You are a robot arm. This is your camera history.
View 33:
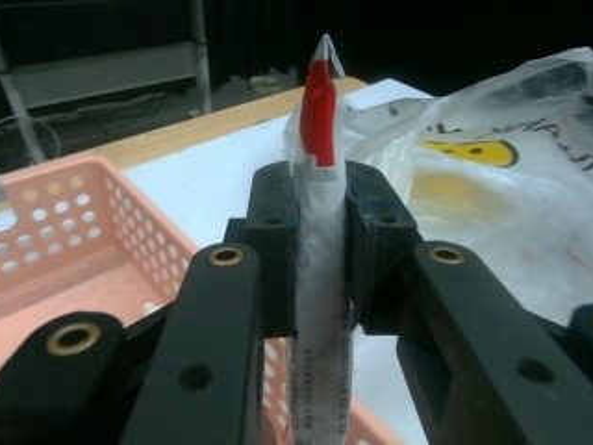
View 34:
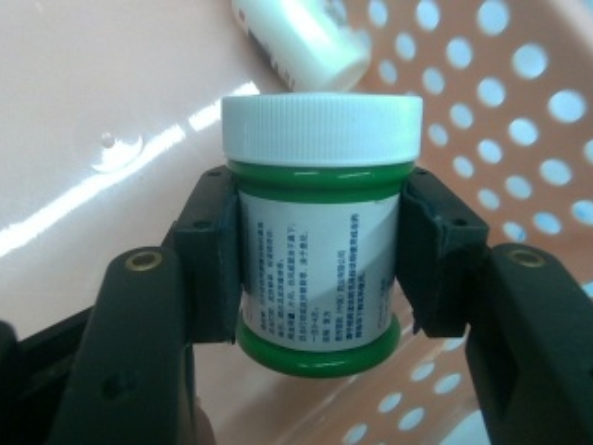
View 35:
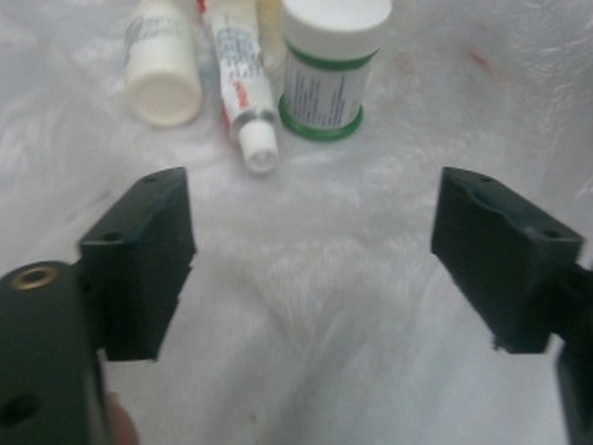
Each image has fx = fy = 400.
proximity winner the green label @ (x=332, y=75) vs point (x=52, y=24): the green label @ (x=332, y=75)
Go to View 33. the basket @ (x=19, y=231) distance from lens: 10.8in
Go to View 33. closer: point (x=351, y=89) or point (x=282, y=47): point (x=351, y=89)
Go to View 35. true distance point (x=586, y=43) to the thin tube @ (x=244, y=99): 8.1in
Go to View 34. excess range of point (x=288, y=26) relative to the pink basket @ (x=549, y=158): 0.9in
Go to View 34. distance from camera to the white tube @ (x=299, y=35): 5.5in
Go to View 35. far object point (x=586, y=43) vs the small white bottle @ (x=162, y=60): point (x=586, y=43)
